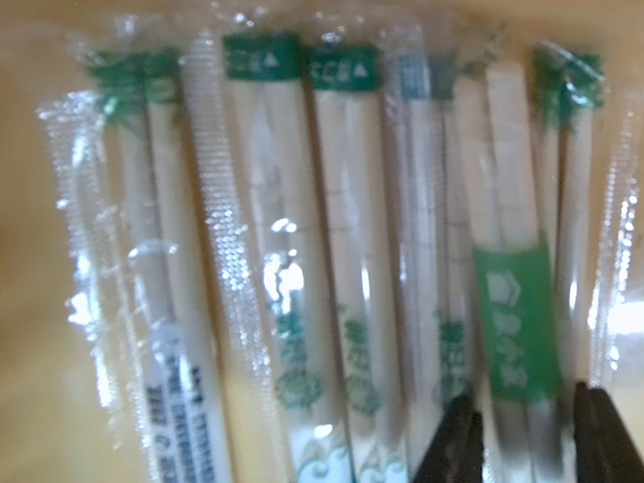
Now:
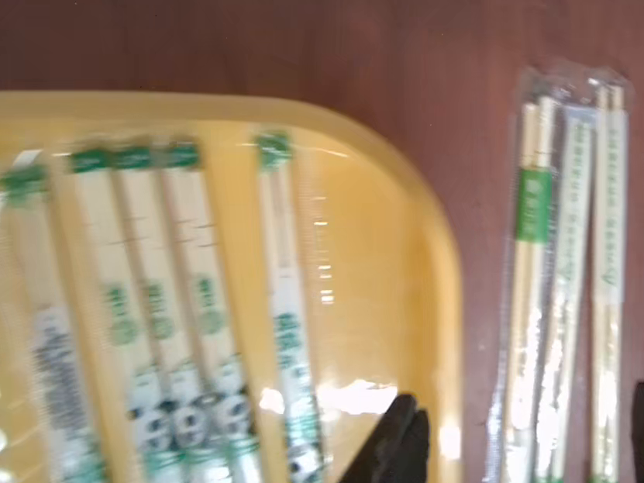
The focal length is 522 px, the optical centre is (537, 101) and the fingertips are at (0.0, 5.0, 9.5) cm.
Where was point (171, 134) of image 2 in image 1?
[421, 28]
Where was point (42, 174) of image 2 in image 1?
[174, 67]
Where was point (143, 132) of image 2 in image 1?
[376, 15]
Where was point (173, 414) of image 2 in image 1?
out of view
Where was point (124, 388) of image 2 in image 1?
[289, 473]
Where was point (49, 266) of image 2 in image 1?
[177, 250]
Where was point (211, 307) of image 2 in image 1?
[450, 370]
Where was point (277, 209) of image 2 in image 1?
[563, 212]
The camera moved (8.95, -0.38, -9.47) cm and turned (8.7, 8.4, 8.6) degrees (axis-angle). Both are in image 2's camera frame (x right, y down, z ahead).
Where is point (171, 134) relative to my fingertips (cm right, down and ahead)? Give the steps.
In image 1: (421, 28)
Lens distortion: small
Corrected for the turn = (421, 28) rotated by (-8.7, -8.4, -8.6) degrees = (335, 131)
Disparity in x = 335 - 171 = 164 px
Pixels from centre = 335 - 537 = -202 px
Depth = (focal length * move right - pixels from centre * move ahead) / disparity = (522 * 8.95 - (-202) * (-9.47)) / 164 = (4671.9 - 1912.94) / 164 = 2758.96 / 164 = 16.8 cm
Right of the camera = (x - centre x) * depth / focal length = (171 - 537) * 16.8 / 522 = -11.8 cm
Down from the camera = (y - centre y) * depth / focal length = (134 - 101) * 16.8 / 522 = 1.1 cm
From the fingertips = (right, down, depth) - fingertips = (-11.8, 1.1, 16.8) - (0.0, 5.0, 9.5) = (-11.8, -3.9, 7.3) cm
Between the fingers? no
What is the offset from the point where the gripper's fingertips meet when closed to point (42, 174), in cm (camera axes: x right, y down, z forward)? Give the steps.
In image 1: (174, 67)
Lens distortion: small, but non-square pixels can throw off triangulation
Depth by eye ≈ 16.5 cm
Right of the camera ≈ -15.7 cm
Down from the camera ≈ 2.1 cm
From the fingertips = (right, down, depth) - fingertips = (-15.7, 2.1, 16.5) - (0.0, 5.0, 9.5) = (-15.7, -2.9, 7.0) cm
Between the fingers? no
